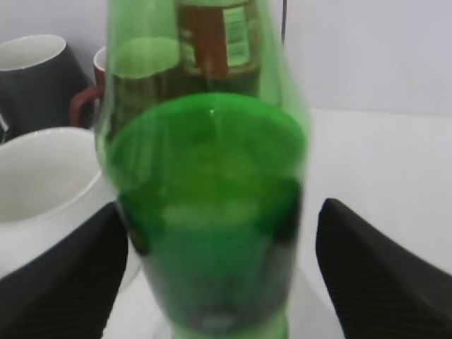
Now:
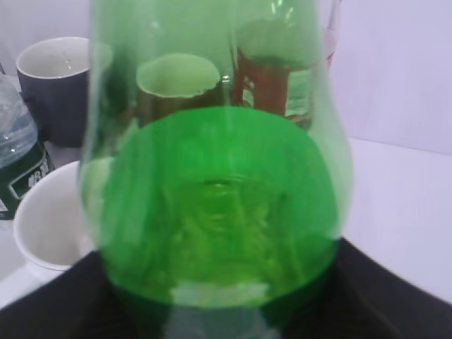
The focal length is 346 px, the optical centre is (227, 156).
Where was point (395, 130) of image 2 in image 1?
[367, 93]
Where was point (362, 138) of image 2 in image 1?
[337, 106]
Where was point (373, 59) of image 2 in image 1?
[333, 19]
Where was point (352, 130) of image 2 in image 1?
[325, 99]
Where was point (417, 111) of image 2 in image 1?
[385, 69]
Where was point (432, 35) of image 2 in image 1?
out of view
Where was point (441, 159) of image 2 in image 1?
[419, 119]
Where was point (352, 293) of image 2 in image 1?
on the gripper
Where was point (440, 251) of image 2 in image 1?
[422, 206]
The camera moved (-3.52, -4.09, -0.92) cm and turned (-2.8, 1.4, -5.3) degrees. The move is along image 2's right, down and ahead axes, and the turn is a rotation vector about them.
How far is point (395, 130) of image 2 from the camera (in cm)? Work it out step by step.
In image 1: (367, 93)
Lens distortion: small
With the camera's turn undone = (367, 93) rotated by (2.8, -1.4, 5.3) degrees = (364, 89)
Disparity in y = 89 - 130 = -41 px
Pixels from centre = 89 - 156 = -67 px
Depth = (focal length * move down - pixels from centre * move ahead) / disparity = (346 * (-4.09) - (-67) * (-0.92)) / (-41) = (-1415.14 - 61.64) / (-41) = -1476.78 / (-41) = 36.0 cm
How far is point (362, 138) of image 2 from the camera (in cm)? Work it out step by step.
In image 1: (337, 106)
Lens distortion: small
With the camera's turn undone = (337, 106) rotated by (2.8, -1.4, 5.3) degrees = (333, 99)
Disparity in y = 99 - 138 = -39 px
Pixels from centre = 99 - 156 = -57 px
Depth = (focal length * move down - pixels from centre * move ahead) / disparity = (346 * (-4.09) - (-57) * (-0.92)) / (-39) = (-1415.14 - 52.44) / (-39) = -1467.58 / (-39) = 37.6 cm
